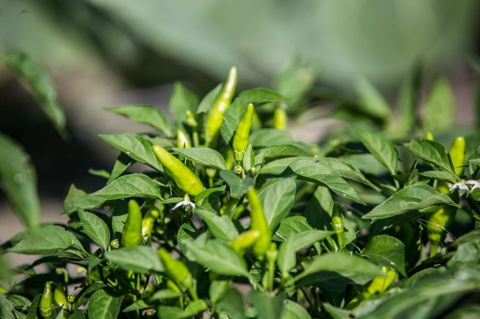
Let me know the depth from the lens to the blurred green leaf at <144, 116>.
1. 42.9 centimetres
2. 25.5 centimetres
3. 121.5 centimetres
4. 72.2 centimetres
1
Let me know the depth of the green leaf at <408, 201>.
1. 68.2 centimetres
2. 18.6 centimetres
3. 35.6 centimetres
3
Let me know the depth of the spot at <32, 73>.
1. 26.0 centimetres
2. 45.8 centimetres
2
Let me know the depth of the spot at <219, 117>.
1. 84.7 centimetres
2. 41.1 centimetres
2
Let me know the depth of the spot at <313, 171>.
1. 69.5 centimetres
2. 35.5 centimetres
2
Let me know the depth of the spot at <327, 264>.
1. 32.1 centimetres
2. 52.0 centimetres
1
